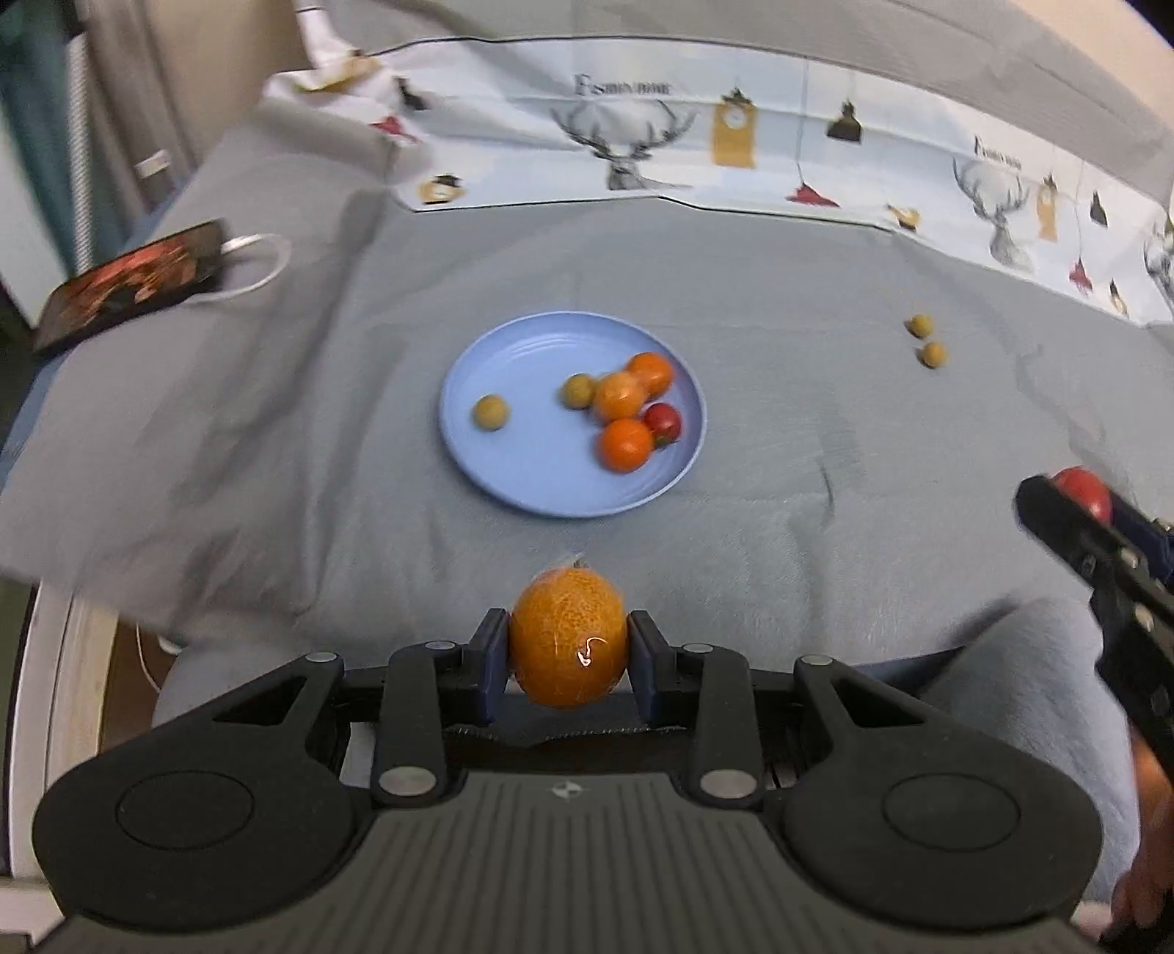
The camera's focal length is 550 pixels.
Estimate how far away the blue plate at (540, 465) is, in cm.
41.1
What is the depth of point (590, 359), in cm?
44.6
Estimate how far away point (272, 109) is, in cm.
34.2
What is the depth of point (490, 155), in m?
0.62
